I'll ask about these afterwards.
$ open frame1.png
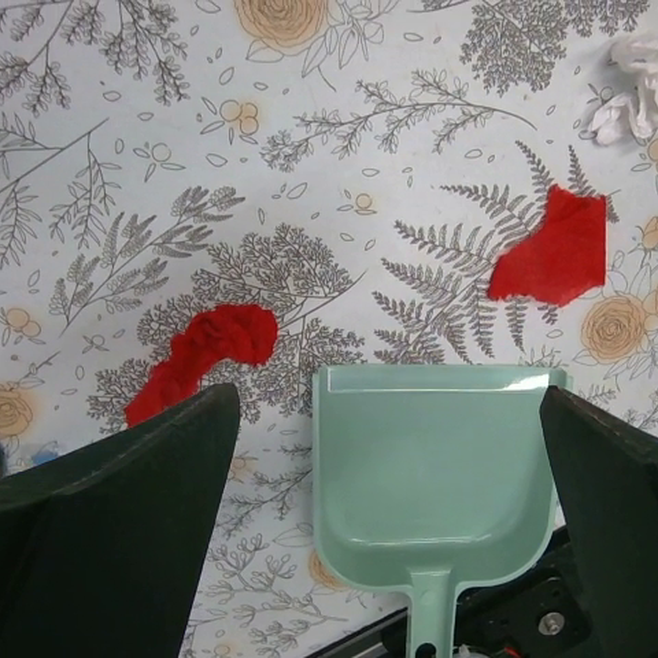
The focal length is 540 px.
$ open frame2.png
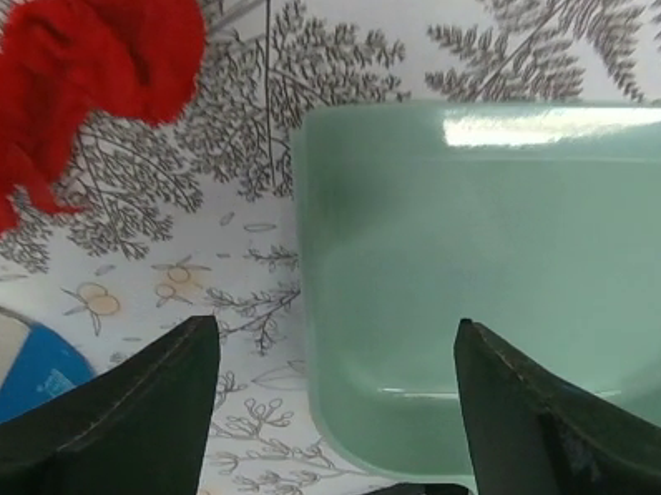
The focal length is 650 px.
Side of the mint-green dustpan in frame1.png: right.
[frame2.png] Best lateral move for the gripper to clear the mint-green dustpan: left.
